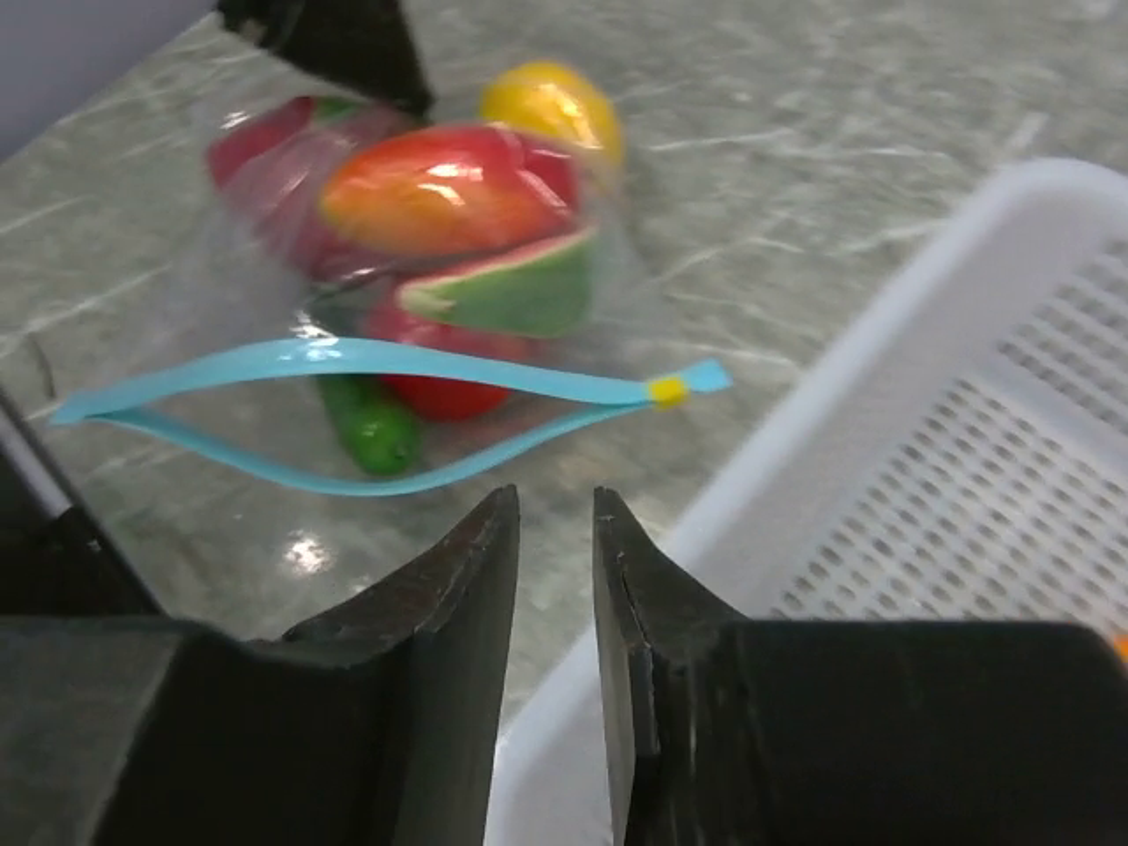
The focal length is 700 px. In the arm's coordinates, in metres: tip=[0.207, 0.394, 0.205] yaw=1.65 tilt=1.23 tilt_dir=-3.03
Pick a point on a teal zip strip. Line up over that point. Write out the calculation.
Teal zip strip: pixel (275, 360)
Spot straight below the gripper: (603, 598)
Error right in the image ≈ -0.097 m
Error up in the image ≈ 0.060 m
Image right, in the arm's axes = (cos(yaw), sin(yaw)) = (cos(1.65), sin(1.65)) = (-0.079, 0.997)
Image up, in the arm's axes = (-sin(yaw), cos(yaw)) = (-0.997, -0.079)
Move = error right * image right + error up * image up = -0.097 * (-0.079, 0.997) + 0.060 * (-0.997, -0.079) = (-0.052, -0.101) m
Goal = tip + move = (0.207, 0.394) + (-0.052, -0.101) = (0.155, 0.293) m
Length of the move = sqrt((-0.052)^2 + (-0.101)^2) = 0.114 m
Lined up before the move (within 0.02 m)? 0.114 >= 0.02, so no
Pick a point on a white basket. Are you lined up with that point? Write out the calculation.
White basket: pixel (938, 474)
Spot straight below the gripper: (603, 598)
Error right in the image ≈ 0.163 m
Error up in the image ≈ 0.057 m
Image right, in the arm's axes = (cos(yaw), sin(yaw)) = (cos(1.65), sin(1.65)) = (-0.079, 0.997)
Image up, in the arm's axes = (-sin(yaw), cos(yaw)) = (-0.997, -0.079)
Move = error right * image right + error up * image up = 0.163 * (-0.079, 0.997) + 0.057 * (-0.997, -0.079) = (-0.070, 0.158) m
Goal = tip + move = (0.207, 0.394) + (-0.070, 0.158) = (0.137, 0.552) m
Length of the move = sqrt((-0.070)^2 + 0.158^2) = 0.173 m
Lined up (within 0.02 m)? 0.173 >= 0.02, so no
